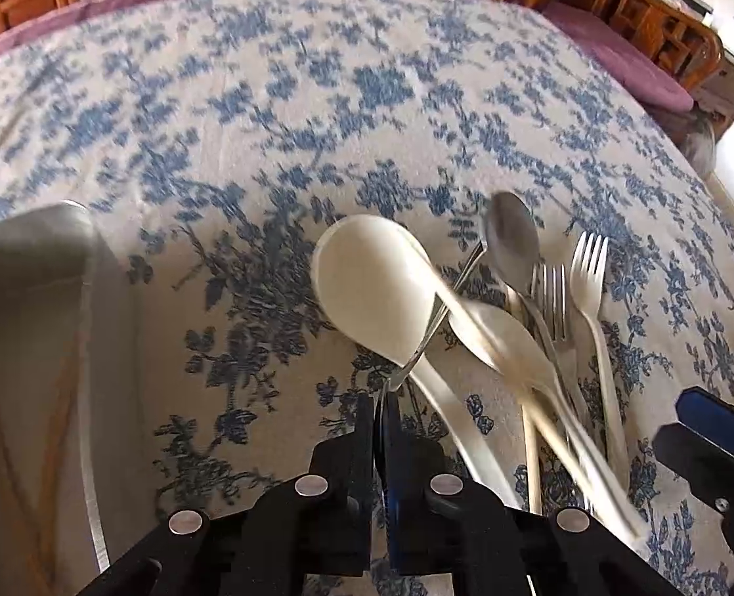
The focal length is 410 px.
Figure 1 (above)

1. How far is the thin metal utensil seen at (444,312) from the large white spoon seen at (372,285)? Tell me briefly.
Best guess: 3.6 centimetres.
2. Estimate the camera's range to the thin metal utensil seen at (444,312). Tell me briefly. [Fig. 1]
18.0 centimetres from the camera.
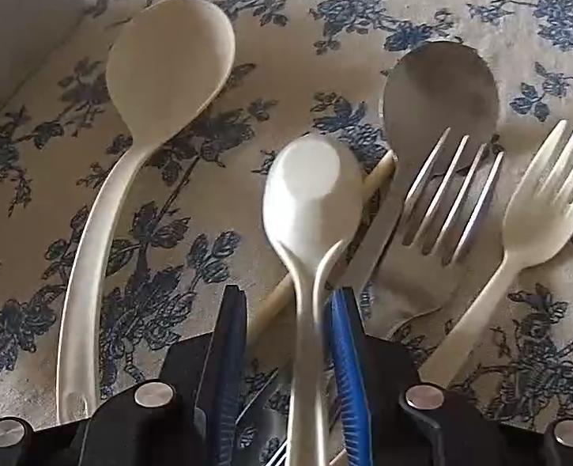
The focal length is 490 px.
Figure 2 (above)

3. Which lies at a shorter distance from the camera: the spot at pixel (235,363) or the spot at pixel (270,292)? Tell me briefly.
The spot at pixel (235,363) is in front.
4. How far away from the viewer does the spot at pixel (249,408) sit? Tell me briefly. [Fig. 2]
It's about 13.0 centimetres away.
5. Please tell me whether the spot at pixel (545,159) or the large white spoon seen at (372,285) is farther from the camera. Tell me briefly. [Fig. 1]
The spot at pixel (545,159) is farther.
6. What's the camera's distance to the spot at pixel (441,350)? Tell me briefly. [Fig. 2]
Roughly 12.7 centimetres from the viewpoint.
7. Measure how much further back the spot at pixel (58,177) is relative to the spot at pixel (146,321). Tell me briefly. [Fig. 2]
About 3.4 centimetres.
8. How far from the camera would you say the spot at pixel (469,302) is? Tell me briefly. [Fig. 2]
Looks like 13.8 centimetres.
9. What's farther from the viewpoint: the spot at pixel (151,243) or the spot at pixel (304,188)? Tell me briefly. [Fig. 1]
The spot at pixel (304,188) is farther.
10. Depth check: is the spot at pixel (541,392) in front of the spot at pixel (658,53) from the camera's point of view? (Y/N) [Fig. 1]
Y.
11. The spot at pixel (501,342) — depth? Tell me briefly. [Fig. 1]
Its depth is about 17.5 centimetres.
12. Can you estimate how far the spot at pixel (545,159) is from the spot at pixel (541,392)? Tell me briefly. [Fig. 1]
It comes to 18.7 centimetres.
